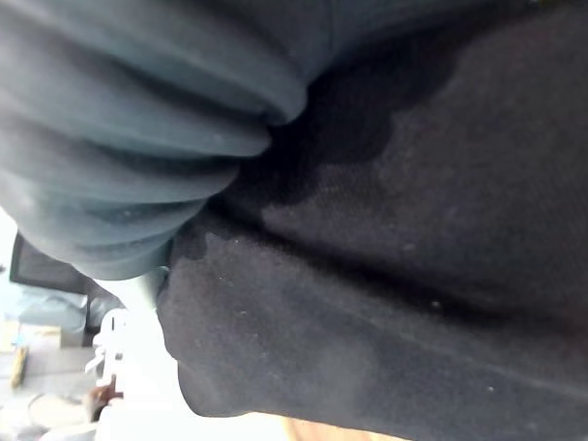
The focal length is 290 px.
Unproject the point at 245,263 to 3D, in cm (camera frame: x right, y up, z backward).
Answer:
(-1.2, -1.0, -6.9)

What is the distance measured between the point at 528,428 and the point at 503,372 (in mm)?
13

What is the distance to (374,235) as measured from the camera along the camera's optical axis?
0.06 m

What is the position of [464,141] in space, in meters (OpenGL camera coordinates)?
(0.030, 0.014, -0.052)

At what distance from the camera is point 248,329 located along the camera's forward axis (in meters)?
0.08

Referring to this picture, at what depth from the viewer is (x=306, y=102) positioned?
0.06 meters

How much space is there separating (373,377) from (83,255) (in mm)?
90

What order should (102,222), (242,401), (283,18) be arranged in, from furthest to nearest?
1. (242,401)
2. (102,222)
3. (283,18)

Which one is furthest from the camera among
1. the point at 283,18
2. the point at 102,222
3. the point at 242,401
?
the point at 242,401

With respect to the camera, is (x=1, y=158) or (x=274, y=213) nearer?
(x=1, y=158)

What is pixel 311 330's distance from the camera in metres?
0.07

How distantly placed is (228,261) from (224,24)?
5.0 cm

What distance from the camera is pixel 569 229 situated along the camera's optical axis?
0.05 meters

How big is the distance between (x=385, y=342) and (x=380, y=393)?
0.01 m

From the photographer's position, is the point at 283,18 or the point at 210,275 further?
the point at 210,275

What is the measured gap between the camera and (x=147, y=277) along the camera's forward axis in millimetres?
94

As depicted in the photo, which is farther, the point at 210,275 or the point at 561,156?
the point at 210,275

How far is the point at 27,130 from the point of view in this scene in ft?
0.12

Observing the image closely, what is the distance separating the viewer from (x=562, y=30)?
4.6 cm

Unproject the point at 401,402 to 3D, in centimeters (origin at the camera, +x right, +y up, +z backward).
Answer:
(2.3, -3.8, -5.9)

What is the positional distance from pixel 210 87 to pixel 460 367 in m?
0.06

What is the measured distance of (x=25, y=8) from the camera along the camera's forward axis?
3.0cm

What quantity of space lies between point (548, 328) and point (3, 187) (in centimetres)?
9.7
